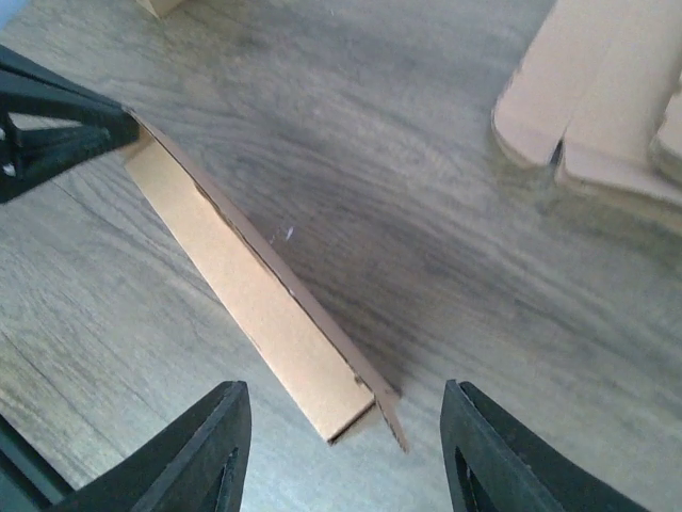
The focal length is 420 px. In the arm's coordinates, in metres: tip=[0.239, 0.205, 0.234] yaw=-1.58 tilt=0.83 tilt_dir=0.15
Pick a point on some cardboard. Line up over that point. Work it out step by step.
Cardboard: at (323, 370)
Going straight down, the gripper lands at: (396, 415)
Gap right in the picture ~ -0.023 m
Gap up in the picture ~ 0.018 m
Picture right, in the arm's axes = (cos(yaw), sin(yaw)) = (cos(-1.58), sin(-1.58)) = (-0.009, -1.000)
Picture up, in the arm's axes = (-sin(yaw), cos(yaw)) = (1.000, -0.009)
Move = gap right * picture right + gap up * picture up = -0.023 * (-0.009, -1.000) + 0.018 * (1.000, -0.009) = (0.018, 0.023) m
Goal = tip + move = (0.239, 0.205) + (0.018, 0.023) = (0.257, 0.228) m
Distance to move = sqrt(0.018**2 + 0.023**2) = 0.029 m
Lined up to begin with (within 0.02 m)? 0.029 >= 0.02, so no
